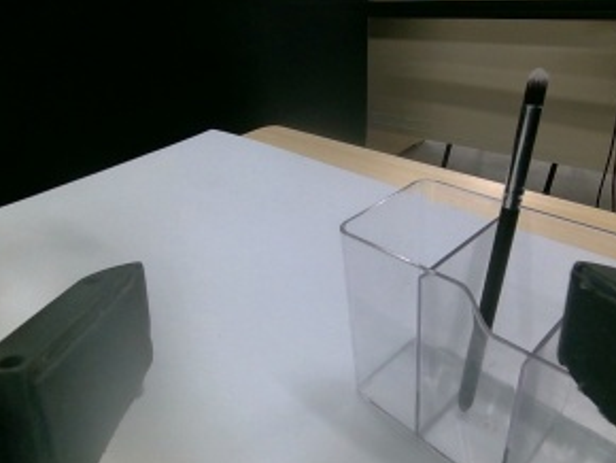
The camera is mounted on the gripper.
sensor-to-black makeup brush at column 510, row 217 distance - 184 mm.
